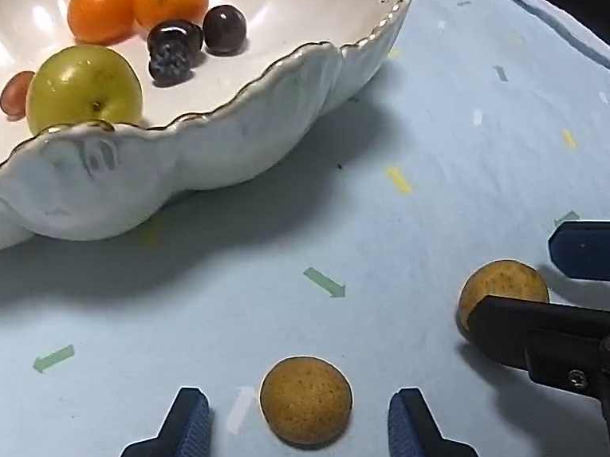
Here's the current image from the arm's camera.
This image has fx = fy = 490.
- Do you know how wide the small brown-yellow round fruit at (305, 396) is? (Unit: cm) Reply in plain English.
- Probably around 2.3 cm.
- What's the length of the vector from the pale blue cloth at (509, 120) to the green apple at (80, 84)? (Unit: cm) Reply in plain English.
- I get 19.4 cm.
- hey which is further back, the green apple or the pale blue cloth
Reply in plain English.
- The more distant is the pale blue cloth.
